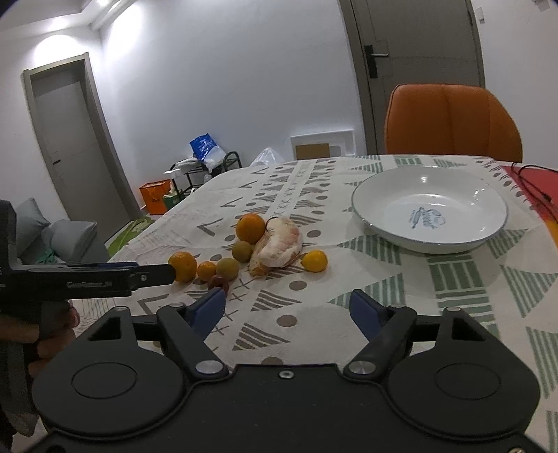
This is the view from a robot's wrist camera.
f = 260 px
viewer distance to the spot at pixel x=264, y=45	148 cm
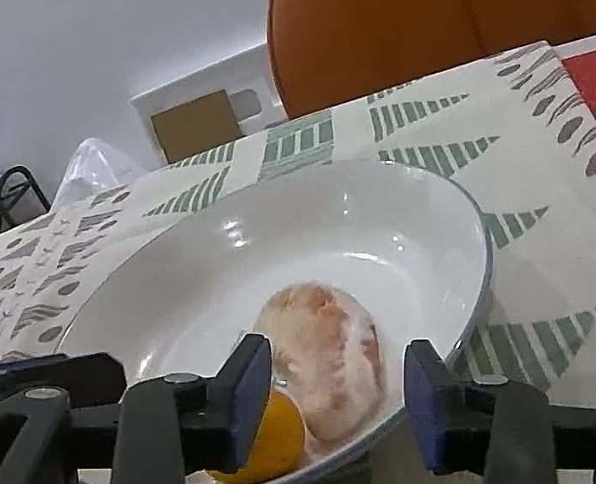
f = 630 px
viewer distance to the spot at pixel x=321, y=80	66 cm
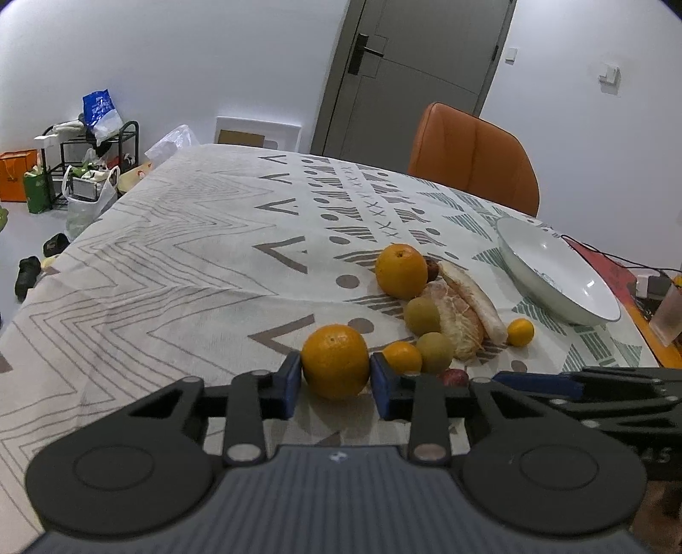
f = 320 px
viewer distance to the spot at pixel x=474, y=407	8 cm
